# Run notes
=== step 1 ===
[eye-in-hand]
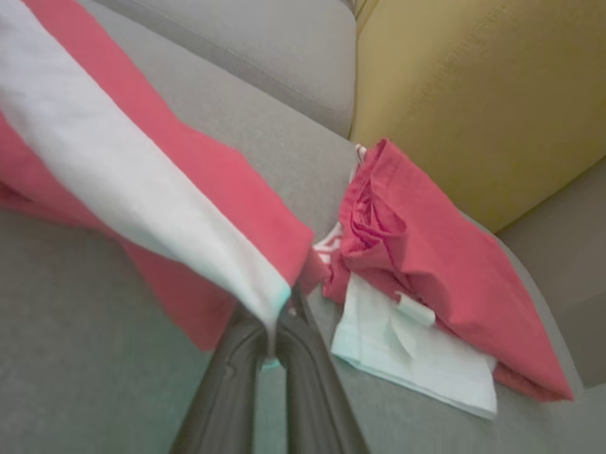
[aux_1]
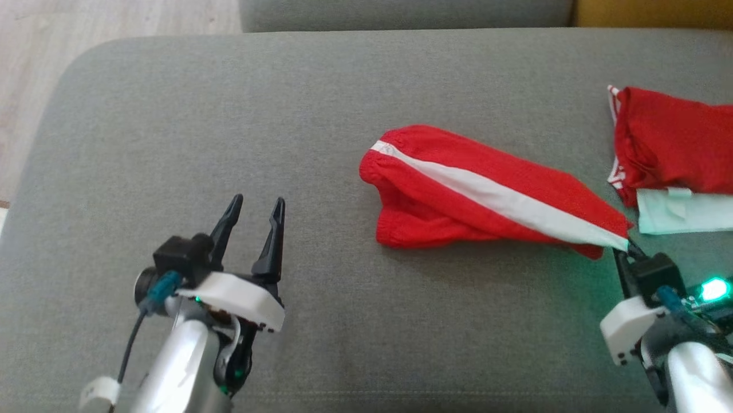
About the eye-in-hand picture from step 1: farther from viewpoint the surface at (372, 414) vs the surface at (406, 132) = The surface at (406, 132).
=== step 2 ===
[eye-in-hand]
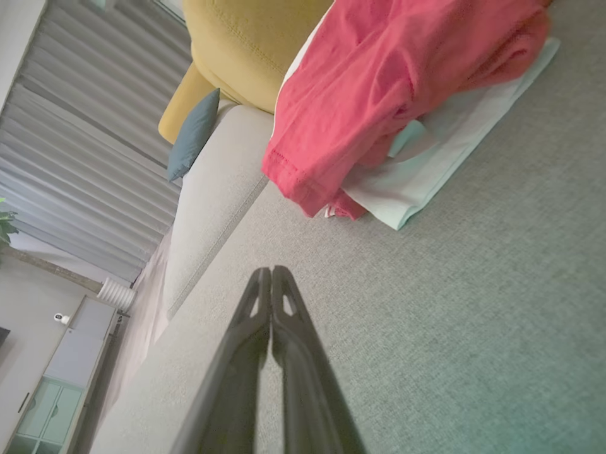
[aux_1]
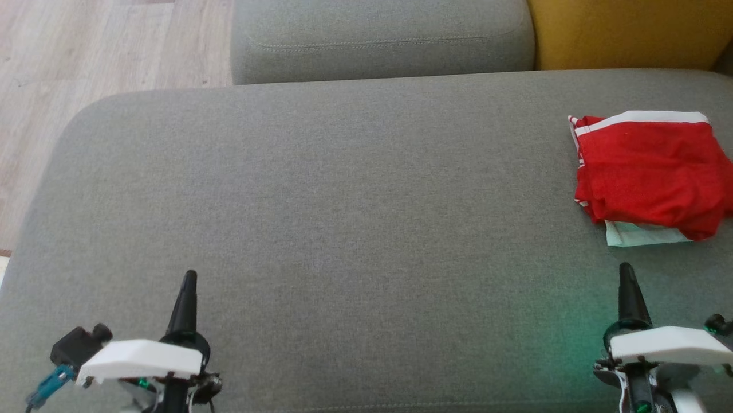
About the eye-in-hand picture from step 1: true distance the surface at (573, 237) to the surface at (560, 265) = 2 in.
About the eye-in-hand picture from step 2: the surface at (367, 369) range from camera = 6 in.
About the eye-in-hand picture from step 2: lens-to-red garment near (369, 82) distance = 7 in.
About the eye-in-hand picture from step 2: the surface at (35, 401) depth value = 70 in.
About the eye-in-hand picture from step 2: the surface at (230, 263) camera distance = 15 in.
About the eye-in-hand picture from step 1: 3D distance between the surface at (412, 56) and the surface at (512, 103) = 7 in.
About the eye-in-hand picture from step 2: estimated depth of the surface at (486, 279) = 6 in.
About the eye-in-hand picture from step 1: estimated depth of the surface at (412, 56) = 21 in.
